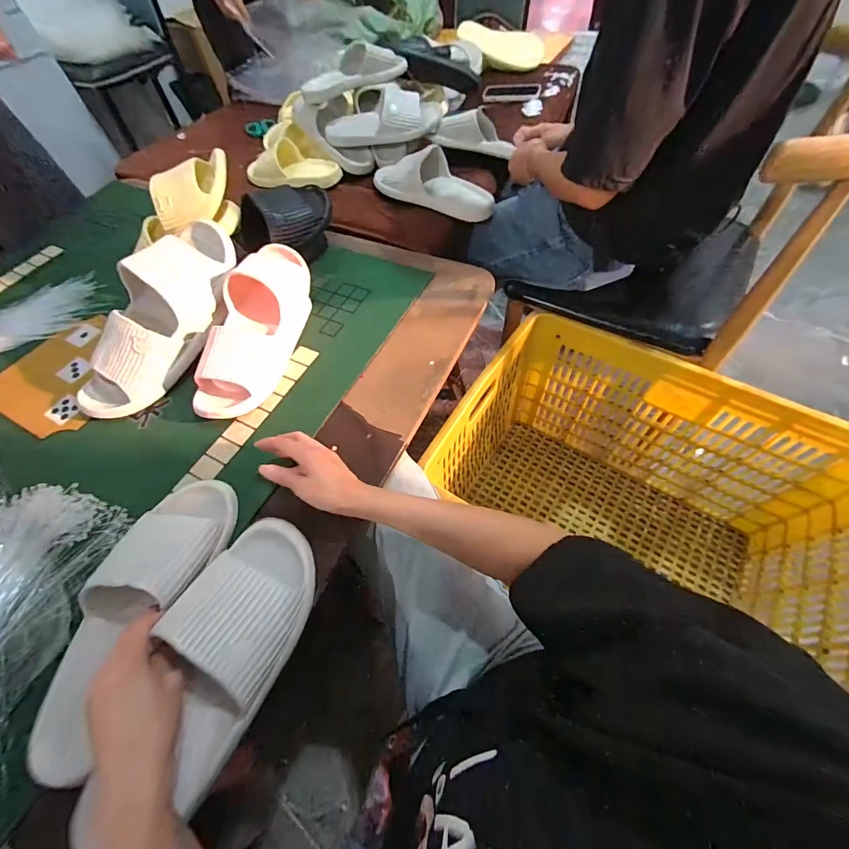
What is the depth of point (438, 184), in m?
0.74
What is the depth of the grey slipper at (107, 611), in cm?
38.4
